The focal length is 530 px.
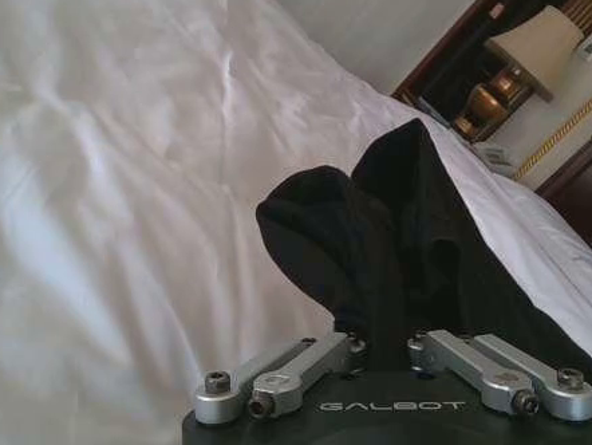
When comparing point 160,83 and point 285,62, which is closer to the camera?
point 160,83

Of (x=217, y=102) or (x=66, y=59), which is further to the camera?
(x=217, y=102)

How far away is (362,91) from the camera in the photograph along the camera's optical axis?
1489mm

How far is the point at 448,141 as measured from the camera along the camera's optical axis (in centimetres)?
144.1

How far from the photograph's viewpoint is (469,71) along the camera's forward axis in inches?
139.91

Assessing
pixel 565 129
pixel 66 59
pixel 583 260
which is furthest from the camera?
pixel 565 129

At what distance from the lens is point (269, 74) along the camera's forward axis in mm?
861

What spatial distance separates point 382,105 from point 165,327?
1.356 m

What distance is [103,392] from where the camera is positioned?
0.261 metres

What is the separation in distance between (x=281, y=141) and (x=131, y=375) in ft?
1.386

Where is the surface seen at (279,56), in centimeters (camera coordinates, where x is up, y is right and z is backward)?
(31.8, -3.1, -101.4)

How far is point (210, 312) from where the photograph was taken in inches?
13.30

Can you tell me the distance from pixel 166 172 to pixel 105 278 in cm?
13.5

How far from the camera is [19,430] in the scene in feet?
0.745

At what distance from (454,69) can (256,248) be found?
350.0 centimetres

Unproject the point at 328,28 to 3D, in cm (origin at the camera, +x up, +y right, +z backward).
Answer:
(128.4, 22.0, -345.7)

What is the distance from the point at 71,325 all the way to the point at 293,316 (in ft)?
0.524

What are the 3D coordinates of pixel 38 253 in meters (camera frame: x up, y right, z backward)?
(-0.017, -0.137, -0.296)

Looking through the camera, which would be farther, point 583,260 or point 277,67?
point 583,260

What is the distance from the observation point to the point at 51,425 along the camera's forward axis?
236 millimetres

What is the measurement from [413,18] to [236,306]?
11.587ft

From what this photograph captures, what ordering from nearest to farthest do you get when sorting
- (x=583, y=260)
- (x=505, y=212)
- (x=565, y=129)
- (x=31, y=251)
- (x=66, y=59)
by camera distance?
(x=31, y=251) → (x=66, y=59) → (x=505, y=212) → (x=583, y=260) → (x=565, y=129)

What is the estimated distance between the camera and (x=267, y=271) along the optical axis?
1.323 feet
